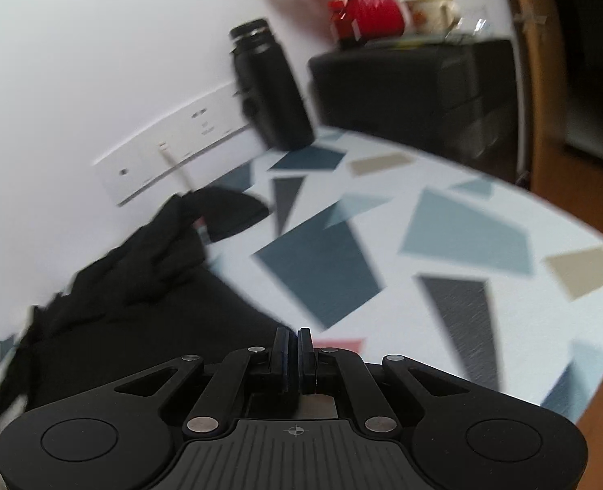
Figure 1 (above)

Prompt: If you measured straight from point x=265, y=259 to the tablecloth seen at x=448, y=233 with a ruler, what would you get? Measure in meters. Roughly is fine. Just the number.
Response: 0.18

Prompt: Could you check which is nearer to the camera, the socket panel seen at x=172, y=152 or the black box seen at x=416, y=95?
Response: black box

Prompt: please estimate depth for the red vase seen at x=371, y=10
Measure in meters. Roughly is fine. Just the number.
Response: 0.41

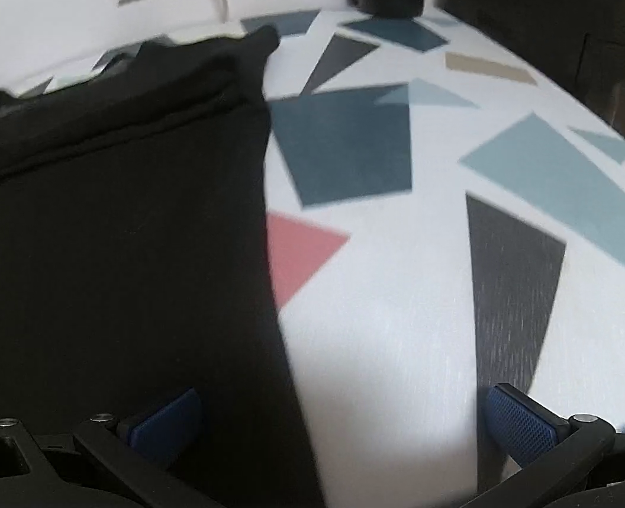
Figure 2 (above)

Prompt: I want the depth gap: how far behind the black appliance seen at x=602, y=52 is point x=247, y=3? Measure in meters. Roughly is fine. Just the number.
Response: 0.20

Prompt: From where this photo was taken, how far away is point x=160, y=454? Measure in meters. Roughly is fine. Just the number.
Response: 0.10

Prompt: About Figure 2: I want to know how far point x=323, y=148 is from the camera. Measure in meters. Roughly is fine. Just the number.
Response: 0.26

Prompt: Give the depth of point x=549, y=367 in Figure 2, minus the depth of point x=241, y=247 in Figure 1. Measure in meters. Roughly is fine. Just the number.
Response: -0.19

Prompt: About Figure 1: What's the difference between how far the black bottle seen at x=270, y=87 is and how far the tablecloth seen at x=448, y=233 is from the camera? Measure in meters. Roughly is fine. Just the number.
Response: 0.18

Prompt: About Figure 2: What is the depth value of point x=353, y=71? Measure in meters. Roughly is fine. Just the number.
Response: 0.35

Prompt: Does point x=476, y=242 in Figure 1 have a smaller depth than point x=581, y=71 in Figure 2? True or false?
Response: True

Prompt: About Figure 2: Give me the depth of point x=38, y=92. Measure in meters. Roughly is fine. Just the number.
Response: 0.42

